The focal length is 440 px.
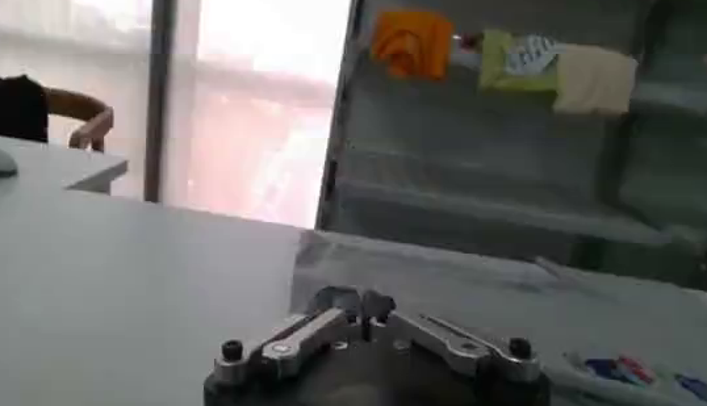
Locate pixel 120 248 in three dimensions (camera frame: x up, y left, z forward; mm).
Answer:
(-47, 238, 432)

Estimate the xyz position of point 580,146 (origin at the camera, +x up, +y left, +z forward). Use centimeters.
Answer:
(19.2, -76.7, 149.0)

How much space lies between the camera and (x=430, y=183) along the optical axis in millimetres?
1234

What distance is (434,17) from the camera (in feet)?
3.33

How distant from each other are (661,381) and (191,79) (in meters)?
1.63

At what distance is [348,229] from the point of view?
1.51m

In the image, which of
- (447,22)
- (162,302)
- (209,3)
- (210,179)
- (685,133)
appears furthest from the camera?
(210,179)

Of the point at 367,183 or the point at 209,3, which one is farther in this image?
the point at 209,3

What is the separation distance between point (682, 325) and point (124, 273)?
1.971 ft

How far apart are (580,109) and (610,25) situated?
56.1 cm

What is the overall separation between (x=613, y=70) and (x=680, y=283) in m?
0.57

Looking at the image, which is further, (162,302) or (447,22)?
(447,22)

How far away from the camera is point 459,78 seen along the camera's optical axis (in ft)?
4.62

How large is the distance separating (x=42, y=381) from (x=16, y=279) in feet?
0.46

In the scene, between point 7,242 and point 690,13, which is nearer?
point 7,242

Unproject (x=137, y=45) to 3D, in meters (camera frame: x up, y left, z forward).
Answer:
(0.595, 0.816, 1.587)

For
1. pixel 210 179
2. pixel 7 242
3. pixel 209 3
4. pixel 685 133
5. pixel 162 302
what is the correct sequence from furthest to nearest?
pixel 210 179 → pixel 209 3 → pixel 685 133 → pixel 7 242 → pixel 162 302

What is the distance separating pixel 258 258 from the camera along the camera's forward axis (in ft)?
1.54

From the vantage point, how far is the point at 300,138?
64.84 inches

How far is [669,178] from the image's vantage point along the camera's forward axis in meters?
1.23

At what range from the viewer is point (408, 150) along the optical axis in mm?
1477

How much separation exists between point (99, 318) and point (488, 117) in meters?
1.35

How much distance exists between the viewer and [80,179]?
1.964 ft
